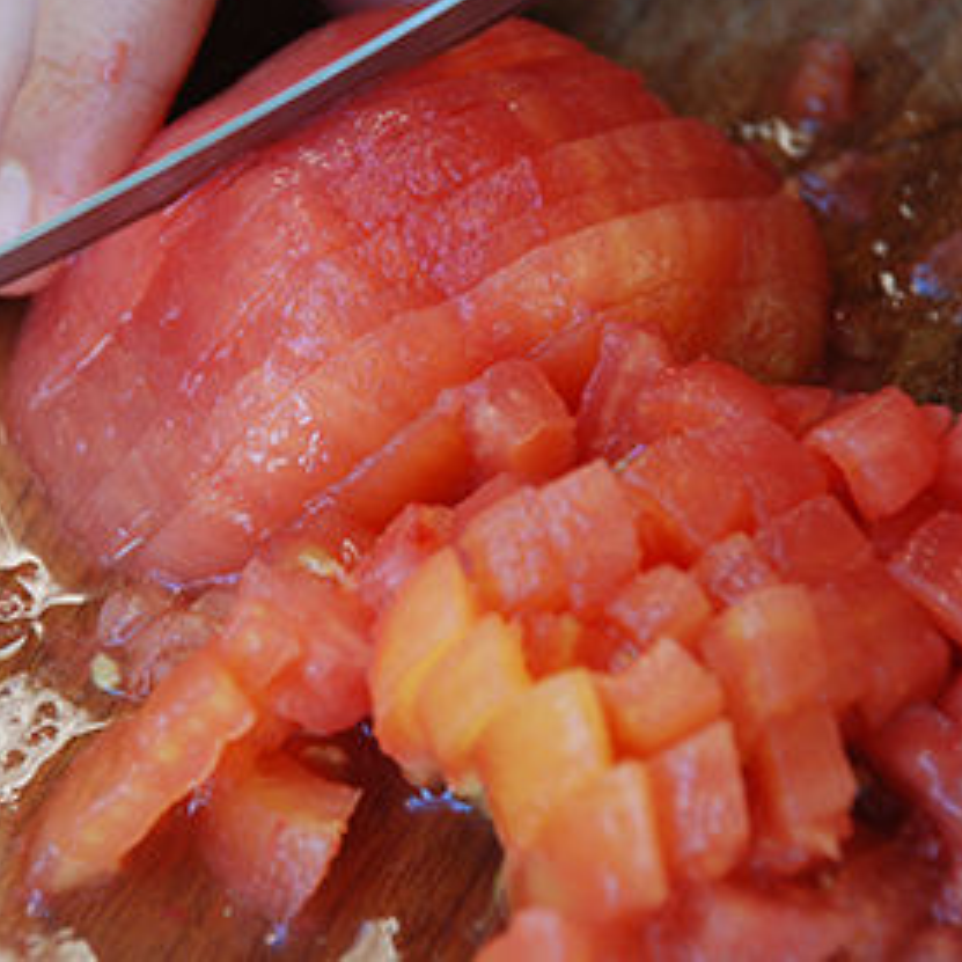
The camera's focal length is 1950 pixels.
The cut tomato at (137, 776): more than 8 cm from the lens or not? True or false? True
Report the depth value at the tomato at (390, 296). Use centimetres. About 17.8 cm
What is the direct line distance between the tomato at (390, 296) and pixel (258, 512), in centimetres? About 2.3 cm
Pixel (508, 342) is how far from the camera, in centimetres? About 18.0 cm
Estimate how far from the lens pixel (540, 519) is. Use centimetres. About 15.6 cm
How far back from the lens is pixel (258, 512), in centimetres? About 17.9 cm
is pixel (276, 599) further away than 30 cm from cam
True or false? False
what is distance between the cut tomato at (137, 776) and pixel (508, 342)
Use centimetres. About 5.2 cm
